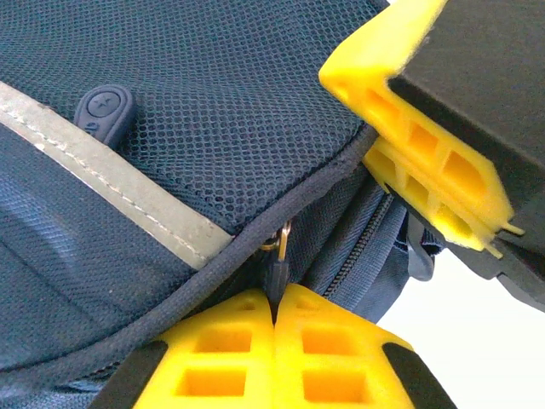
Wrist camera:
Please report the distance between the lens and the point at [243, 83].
It's about 9.8 cm away.
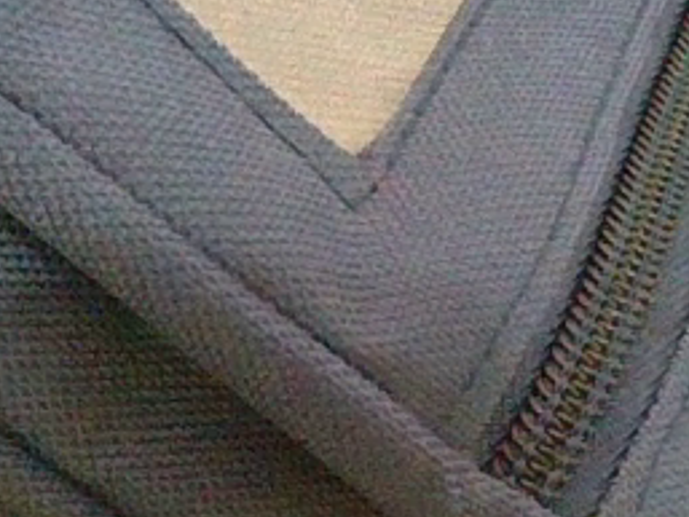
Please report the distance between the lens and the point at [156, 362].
It's about 8.8 cm away.
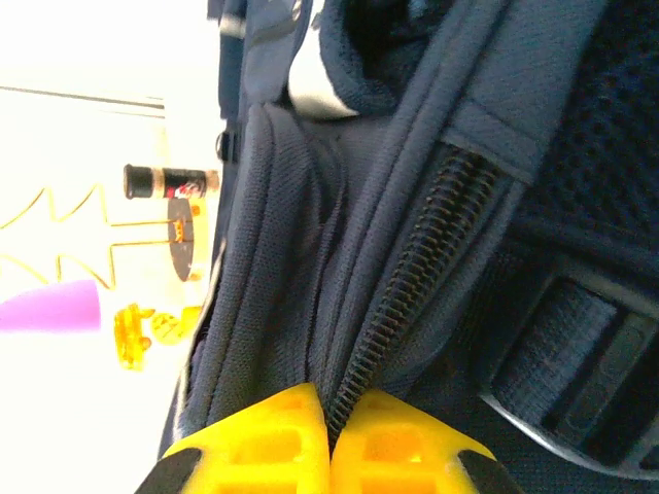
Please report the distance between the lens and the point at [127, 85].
It's about 70.5 cm away.
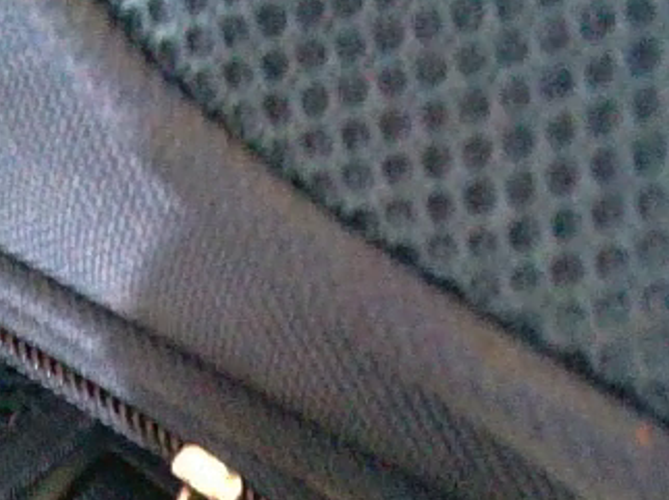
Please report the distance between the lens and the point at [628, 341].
It's about 6.6 cm away.
